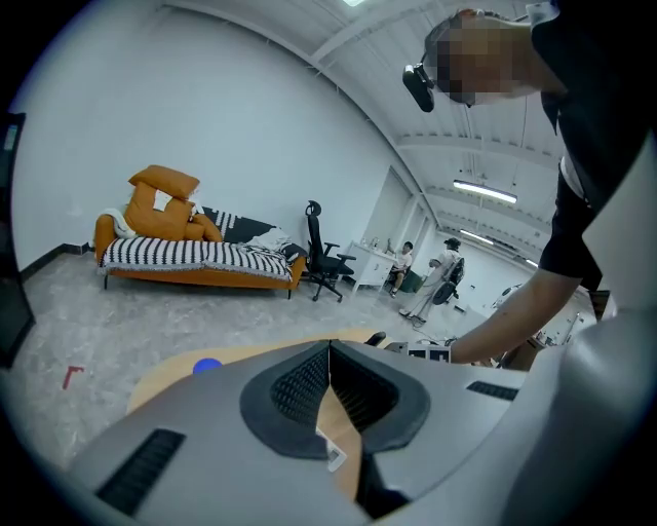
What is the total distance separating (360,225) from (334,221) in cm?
63.9

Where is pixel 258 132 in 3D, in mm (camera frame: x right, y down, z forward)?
(-710, -1387, 1250)

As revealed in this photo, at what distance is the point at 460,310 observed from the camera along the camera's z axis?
413.8 centimetres

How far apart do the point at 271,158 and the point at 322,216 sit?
39.94 inches

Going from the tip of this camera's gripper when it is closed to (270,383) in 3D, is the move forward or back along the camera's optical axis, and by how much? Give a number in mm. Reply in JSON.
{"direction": "back", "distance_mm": 49}

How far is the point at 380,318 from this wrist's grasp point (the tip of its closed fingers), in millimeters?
2134

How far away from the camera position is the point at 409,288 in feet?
13.734

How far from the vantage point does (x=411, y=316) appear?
7.792 ft

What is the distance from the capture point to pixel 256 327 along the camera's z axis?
1.066 m

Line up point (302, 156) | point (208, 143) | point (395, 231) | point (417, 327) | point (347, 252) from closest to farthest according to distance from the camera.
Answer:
point (208, 143), point (302, 156), point (417, 327), point (347, 252), point (395, 231)

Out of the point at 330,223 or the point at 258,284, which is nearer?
the point at 258,284

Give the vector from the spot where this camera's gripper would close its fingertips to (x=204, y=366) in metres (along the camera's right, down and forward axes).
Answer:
(-0.154, 0.069, 0.028)

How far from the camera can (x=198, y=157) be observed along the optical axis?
1.043 meters

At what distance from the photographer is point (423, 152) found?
2227mm

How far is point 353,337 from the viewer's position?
651mm

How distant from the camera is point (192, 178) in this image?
41.02 inches

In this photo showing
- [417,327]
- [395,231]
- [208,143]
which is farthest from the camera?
[395,231]

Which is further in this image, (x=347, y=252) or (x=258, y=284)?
(x=347, y=252)

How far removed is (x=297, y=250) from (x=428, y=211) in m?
4.592

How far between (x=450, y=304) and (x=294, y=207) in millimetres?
5701

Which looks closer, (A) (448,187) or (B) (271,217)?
(B) (271,217)

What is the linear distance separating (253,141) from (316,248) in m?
1.362

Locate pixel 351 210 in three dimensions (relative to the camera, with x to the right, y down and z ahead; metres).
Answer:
(0.413, -0.897, 2.447)

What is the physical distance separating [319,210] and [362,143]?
149.4 cm

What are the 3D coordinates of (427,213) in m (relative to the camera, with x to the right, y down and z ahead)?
(3.129, -1.598, 4.183)

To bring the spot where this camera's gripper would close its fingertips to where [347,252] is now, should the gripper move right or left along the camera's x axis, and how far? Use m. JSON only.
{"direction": "right", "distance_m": 0.374}

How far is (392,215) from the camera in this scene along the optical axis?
340.6 cm
